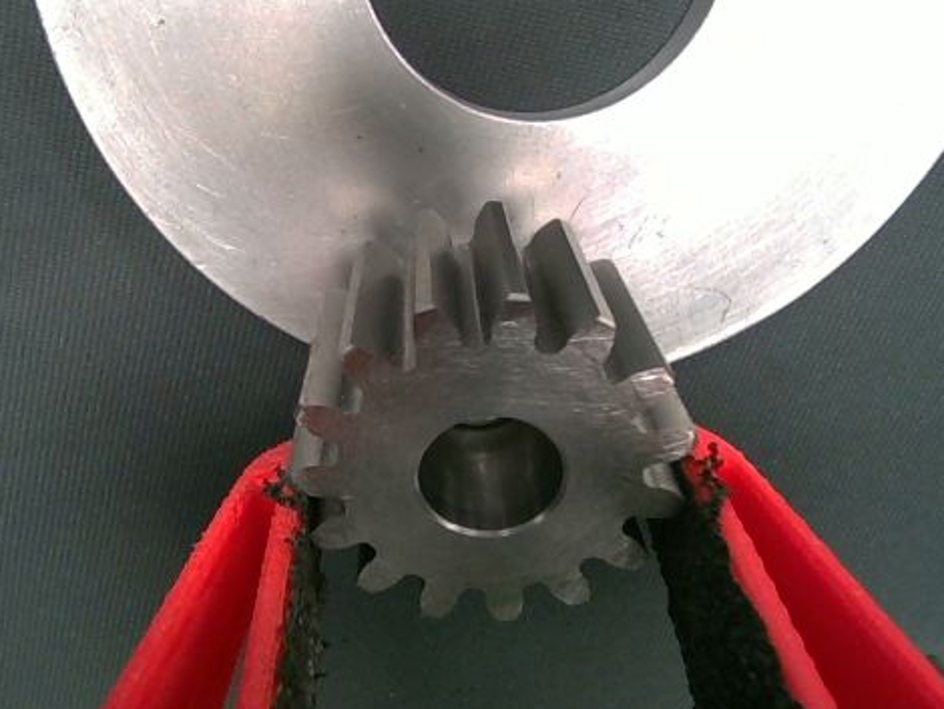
A gripper closing on the smaller gear needs an opening of about 0.037 m.
distance from the smaller gear to the round silver plate is roughly 0.062 m
